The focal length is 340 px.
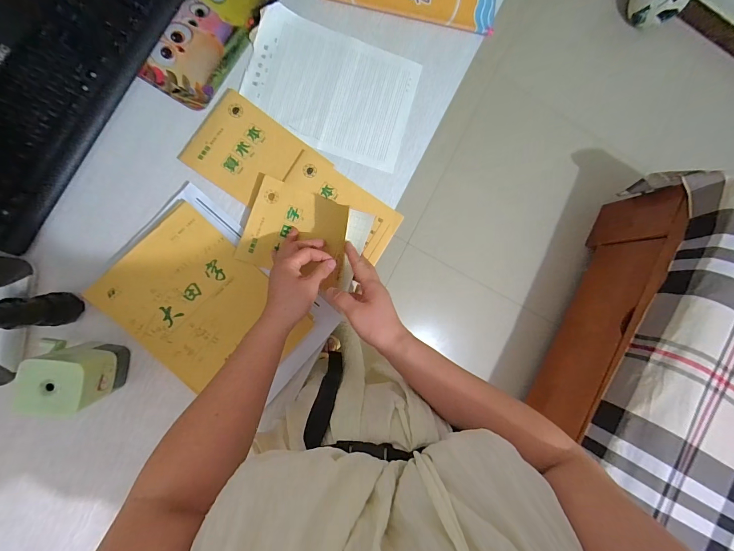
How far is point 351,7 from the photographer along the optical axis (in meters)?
0.531

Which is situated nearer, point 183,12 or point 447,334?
point 183,12

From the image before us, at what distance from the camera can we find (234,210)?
49.5cm

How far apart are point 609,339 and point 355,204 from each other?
3.449 feet

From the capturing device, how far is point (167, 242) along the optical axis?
469mm

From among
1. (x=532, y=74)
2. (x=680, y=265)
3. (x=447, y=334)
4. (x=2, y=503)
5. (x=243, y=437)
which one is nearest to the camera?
(x=243, y=437)

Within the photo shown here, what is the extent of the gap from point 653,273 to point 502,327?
1.689 ft

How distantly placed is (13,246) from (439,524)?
587 millimetres

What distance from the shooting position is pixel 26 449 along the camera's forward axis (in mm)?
451

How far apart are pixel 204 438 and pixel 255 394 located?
0.063m

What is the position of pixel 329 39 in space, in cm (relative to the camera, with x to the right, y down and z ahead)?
(-5.9, -36.9, 52.4)

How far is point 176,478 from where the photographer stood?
0.930 ft

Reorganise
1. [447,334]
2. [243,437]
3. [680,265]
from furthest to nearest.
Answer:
1. [447,334]
2. [680,265]
3. [243,437]

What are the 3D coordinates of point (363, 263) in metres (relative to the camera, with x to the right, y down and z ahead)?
(-0.004, -0.015, 0.437)

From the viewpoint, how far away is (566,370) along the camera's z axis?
1226mm

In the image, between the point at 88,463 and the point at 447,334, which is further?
the point at 447,334

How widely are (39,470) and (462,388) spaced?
0.568 m

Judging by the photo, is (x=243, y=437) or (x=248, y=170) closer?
(x=243, y=437)

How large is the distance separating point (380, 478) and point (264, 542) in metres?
0.096

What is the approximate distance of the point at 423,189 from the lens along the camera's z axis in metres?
1.284

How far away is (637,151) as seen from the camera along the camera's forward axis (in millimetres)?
1559

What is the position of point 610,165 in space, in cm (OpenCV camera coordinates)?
(112.9, -50.9, 155.1)

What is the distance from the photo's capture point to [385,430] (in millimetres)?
349
